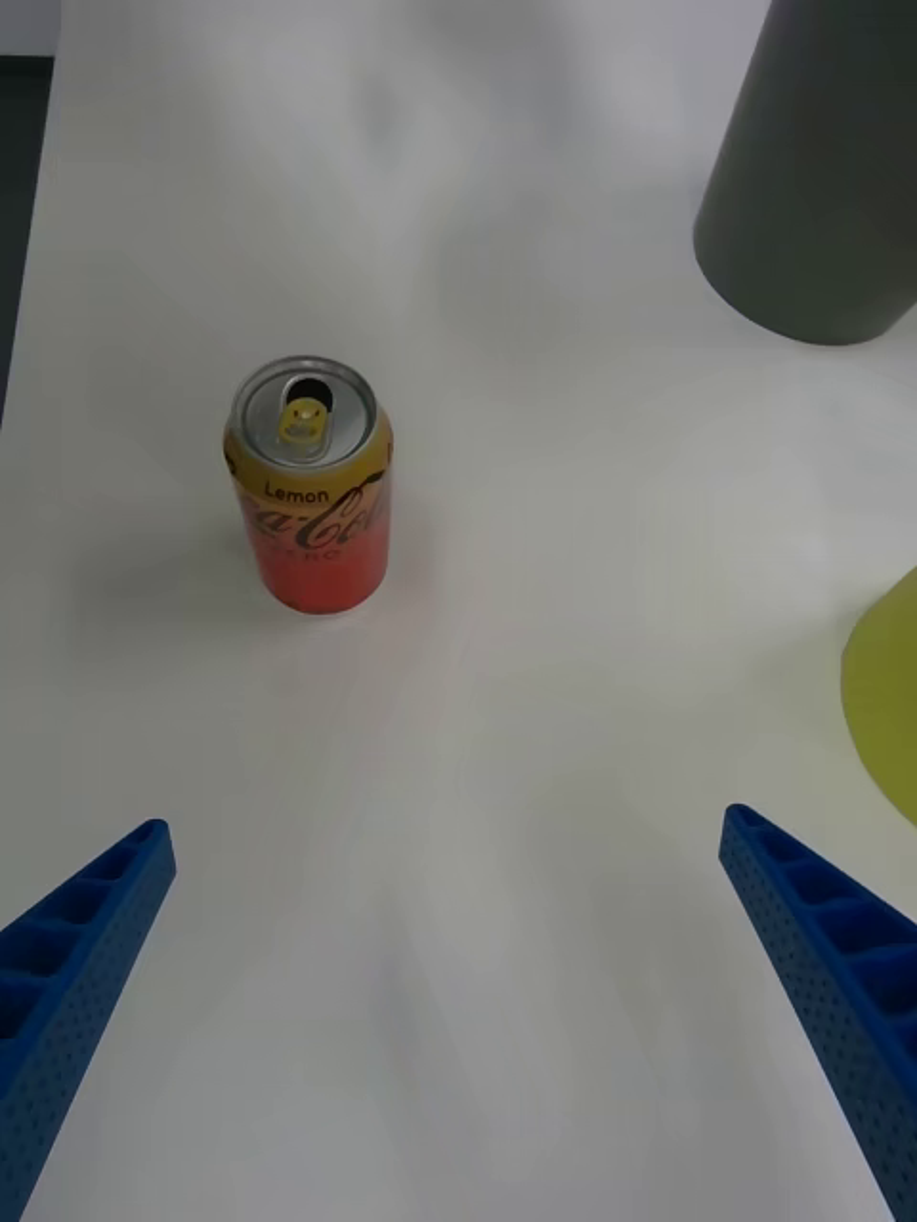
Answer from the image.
Q: Determine whether the can at (312, 487) is wider than 5 inches. True or false?
A: false
Q: How far back from the lens is the can at (312, 487)?
A: Looks like 10.8 inches.
